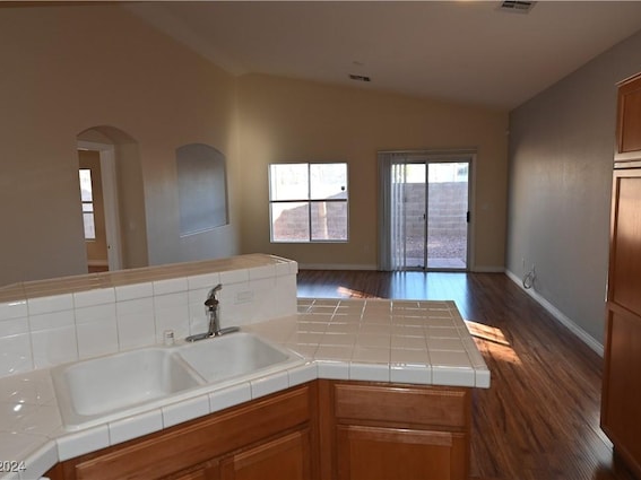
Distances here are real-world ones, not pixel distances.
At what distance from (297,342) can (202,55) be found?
5914 millimetres

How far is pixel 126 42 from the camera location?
4850 millimetres

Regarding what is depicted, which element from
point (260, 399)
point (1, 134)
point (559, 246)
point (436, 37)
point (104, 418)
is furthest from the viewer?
point (559, 246)

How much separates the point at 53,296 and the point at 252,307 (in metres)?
0.78

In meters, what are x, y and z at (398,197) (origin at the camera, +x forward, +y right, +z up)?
(7.85, 1.36, 0.75)

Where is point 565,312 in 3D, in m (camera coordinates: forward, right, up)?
(4.84, 2.64, -0.78)

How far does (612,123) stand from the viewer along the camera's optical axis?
3.82 metres

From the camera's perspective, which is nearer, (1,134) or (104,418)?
(104,418)

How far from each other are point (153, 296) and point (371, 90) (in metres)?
6.75

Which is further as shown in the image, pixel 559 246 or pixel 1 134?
pixel 559 246

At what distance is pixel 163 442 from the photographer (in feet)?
4.31

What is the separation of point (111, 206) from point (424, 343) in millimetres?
4584

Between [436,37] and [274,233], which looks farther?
[274,233]

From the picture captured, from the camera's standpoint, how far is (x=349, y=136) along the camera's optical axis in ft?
26.1

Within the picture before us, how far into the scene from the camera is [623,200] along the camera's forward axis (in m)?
2.28

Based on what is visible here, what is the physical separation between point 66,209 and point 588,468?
4310mm

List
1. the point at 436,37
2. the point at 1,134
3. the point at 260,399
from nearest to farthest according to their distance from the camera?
the point at 260,399, the point at 1,134, the point at 436,37

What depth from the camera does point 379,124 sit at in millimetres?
7833

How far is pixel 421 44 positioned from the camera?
4.59m

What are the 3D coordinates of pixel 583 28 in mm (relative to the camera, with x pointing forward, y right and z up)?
(3500, 2054, 1648)

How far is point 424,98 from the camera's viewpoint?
24.8ft

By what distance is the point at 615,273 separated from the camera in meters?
2.36

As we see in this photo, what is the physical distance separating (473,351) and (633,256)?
44.8 inches
